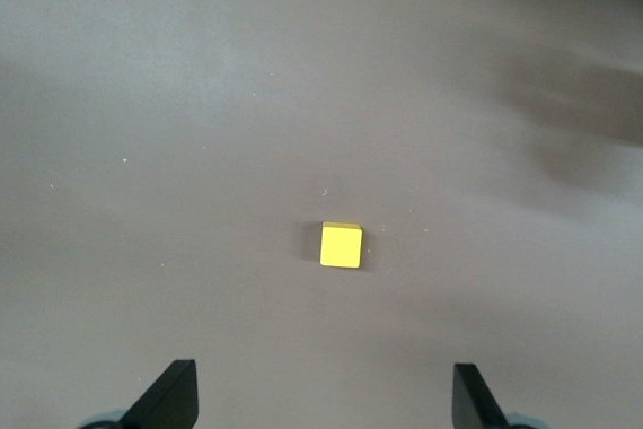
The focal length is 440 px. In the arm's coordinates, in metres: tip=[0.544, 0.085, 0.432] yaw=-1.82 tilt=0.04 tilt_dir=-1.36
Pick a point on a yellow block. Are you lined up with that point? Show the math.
Yellow block: pixel (338, 247)
Where the gripper would land: (336, 232)
Offset right in the picture ≈ 0.004 m
Offset up in the picture ≈ -0.020 m
Picture right, in the arm's axes = (cos(yaw), sin(yaw)) = (cos(-1.82), sin(-1.82)) = (-0.247, -0.969)
Picture up, in the arm's axes = (-sin(yaw), cos(yaw)) = (0.969, -0.247)
Move = offset right · picture right + offset up · picture up = 0.004 · (-0.247, -0.969) + (-0.020) · (0.969, -0.247) = (-0.020, 0.001) m
New position = tip + move = (0.544, 0.085) + (-0.020, 0.001) = (0.524, 0.086) m
Length of the move = √((-0.020)² + 0.001²) = 0.02002 m
Lined up (within 0.02 m)? 0.02002 ≥ 0.02, so no
